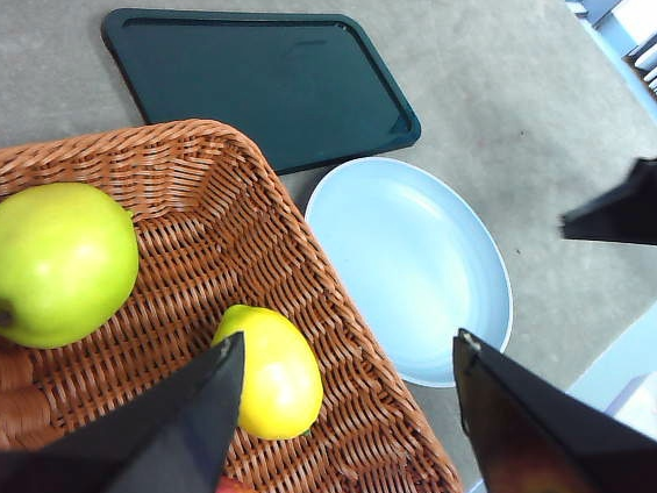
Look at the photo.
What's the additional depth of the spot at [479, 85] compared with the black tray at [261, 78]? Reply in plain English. Depth-wise, the spot at [479, 85] exceeds the black tray at [261, 78] by 18.0 centimeters.
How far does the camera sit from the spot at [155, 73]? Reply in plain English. The z-distance from the camera to the spot at [155, 73] is 41.7 centimeters.
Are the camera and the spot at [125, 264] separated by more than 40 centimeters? No
